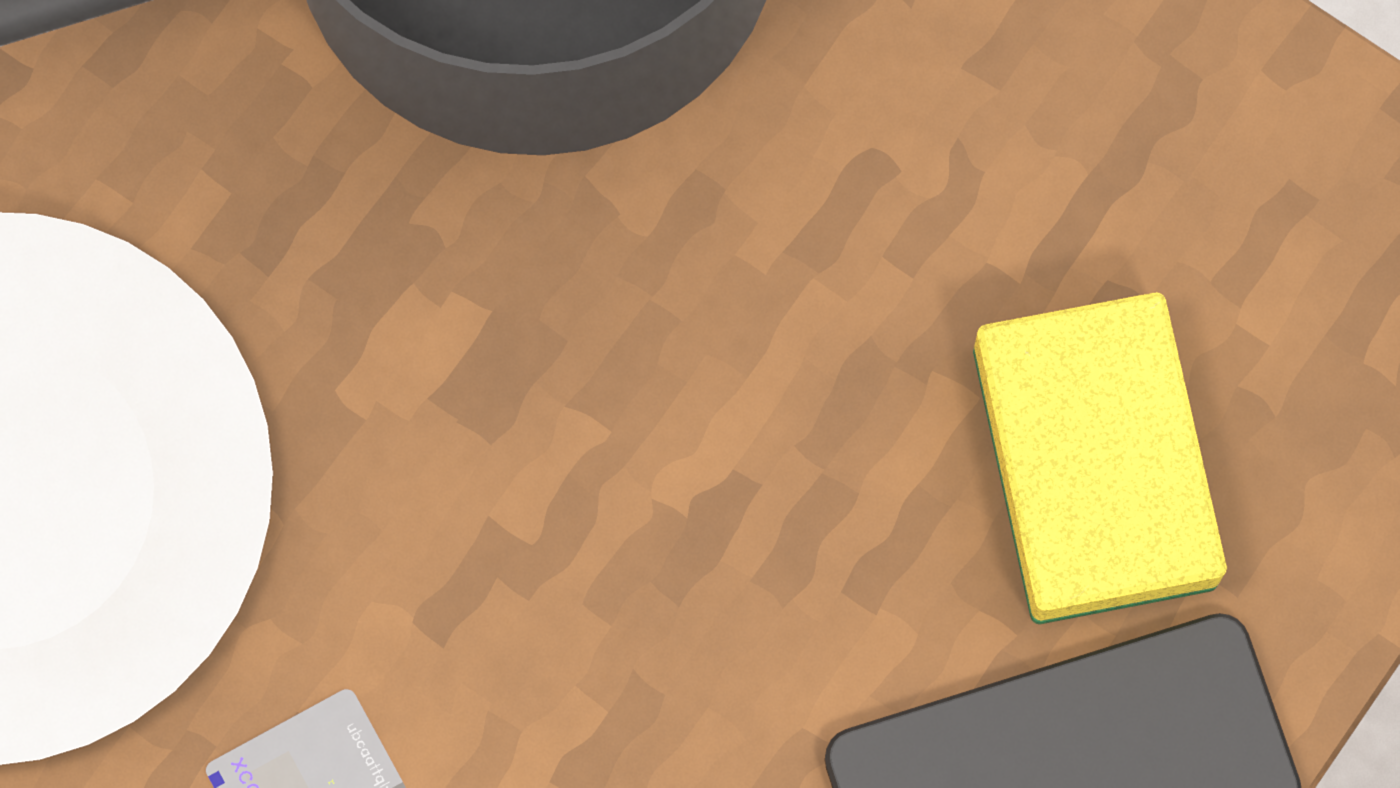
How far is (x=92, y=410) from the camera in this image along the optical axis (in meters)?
1.43

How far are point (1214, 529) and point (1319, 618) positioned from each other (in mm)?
51

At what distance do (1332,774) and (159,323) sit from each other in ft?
3.24

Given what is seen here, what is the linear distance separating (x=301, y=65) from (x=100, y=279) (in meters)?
0.10

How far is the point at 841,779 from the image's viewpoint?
1394 mm

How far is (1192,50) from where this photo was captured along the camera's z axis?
1.46 m

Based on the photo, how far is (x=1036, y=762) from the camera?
1.40 m

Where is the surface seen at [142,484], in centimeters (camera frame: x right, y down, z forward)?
(-18.2, 3.0, 142.1)

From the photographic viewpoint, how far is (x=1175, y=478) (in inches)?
55.05

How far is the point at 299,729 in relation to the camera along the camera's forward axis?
1405 mm

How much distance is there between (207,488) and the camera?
1414 millimetres

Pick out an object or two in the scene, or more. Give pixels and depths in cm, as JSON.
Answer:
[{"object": "sponge", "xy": [1098, 458], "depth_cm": 140.0}]

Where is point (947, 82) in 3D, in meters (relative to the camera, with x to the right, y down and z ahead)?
(0.083, -0.104, 1.458)

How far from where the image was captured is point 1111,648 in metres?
1.41

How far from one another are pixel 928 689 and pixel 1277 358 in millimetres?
161
